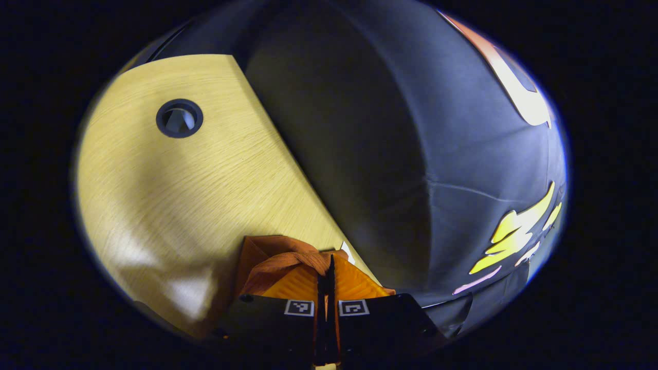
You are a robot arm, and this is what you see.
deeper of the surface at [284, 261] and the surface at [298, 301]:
surface at [284, 261]
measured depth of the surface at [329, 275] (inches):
4.0
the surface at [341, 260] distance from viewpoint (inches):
4.7
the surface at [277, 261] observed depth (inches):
4.3
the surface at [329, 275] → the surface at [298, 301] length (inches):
1.7
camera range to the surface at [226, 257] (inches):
4.8
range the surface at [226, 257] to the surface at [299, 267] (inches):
3.0
